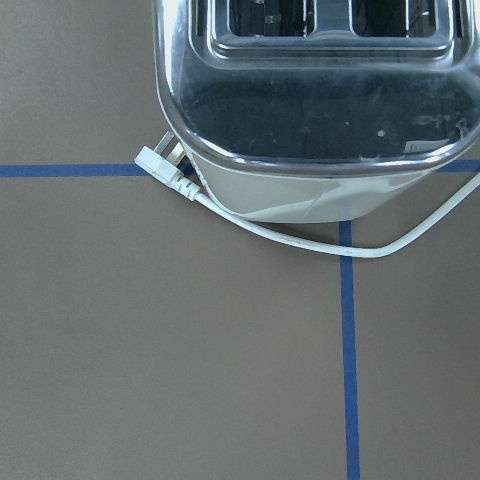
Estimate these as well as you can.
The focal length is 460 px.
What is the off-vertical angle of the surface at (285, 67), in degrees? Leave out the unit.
86

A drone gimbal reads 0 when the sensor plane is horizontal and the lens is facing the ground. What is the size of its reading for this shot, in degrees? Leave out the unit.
6

